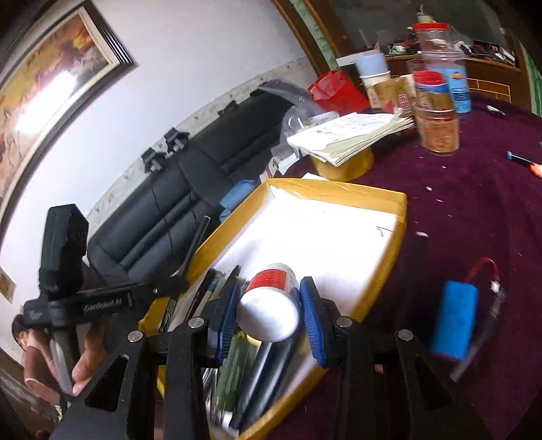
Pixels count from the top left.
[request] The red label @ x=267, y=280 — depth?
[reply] 10.8 centimeters.
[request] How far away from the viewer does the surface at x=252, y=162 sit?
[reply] 114.8 centimeters.
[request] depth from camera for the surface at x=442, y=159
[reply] 23.5 centimeters.
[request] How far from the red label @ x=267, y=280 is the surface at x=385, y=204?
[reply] 18.1 centimeters.
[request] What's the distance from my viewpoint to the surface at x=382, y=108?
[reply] 32.4 centimeters.
